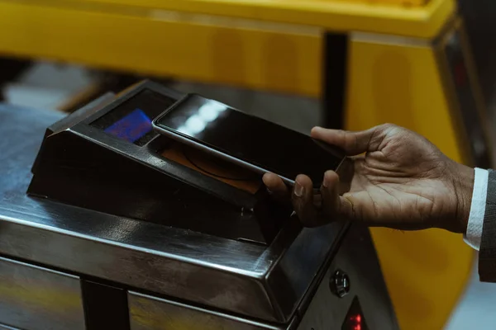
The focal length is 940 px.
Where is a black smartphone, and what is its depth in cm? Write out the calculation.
Location: (246, 140)
Edge pixels: (160, 114), (337, 168)
Size in pixels = √((337 − 160)² + (168 − 114)²) = 185 px
Real size ≈ 14.0 cm
Depth = focal length × real size ÷ size in pixels = 940 × 14.0 ÷ 185 = 71.1 cm
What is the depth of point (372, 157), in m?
0.770
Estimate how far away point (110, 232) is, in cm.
69.0
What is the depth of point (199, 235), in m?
0.689
